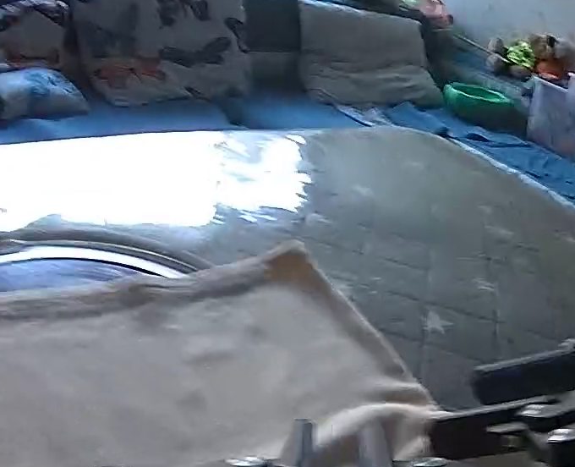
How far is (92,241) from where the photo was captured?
18.33 inches

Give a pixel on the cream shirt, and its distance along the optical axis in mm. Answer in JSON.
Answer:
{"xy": [129, 365], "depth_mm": 345}

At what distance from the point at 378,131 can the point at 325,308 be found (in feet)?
1.607

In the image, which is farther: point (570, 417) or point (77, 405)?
point (77, 405)

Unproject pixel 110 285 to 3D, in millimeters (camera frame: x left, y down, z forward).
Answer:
(118, 33, 407)

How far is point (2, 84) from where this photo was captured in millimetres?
1632

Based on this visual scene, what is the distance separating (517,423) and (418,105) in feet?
7.642

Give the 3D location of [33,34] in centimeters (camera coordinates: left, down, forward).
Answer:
(80.5, -63.4, 180.6)

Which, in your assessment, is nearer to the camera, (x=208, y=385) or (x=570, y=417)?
(x=570, y=417)

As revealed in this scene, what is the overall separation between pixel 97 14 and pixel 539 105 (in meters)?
1.621

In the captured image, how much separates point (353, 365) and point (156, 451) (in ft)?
0.437

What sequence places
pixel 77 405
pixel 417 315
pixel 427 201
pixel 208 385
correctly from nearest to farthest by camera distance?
pixel 77 405 < pixel 208 385 < pixel 417 315 < pixel 427 201

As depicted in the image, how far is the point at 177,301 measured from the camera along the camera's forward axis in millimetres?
409

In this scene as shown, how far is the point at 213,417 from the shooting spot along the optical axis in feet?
1.040

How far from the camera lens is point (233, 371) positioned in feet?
1.159

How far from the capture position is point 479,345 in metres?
0.418

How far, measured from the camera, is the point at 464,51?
2.690m

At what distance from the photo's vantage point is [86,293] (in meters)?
0.396

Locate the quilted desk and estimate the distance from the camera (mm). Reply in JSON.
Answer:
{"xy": [459, 229], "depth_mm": 598}
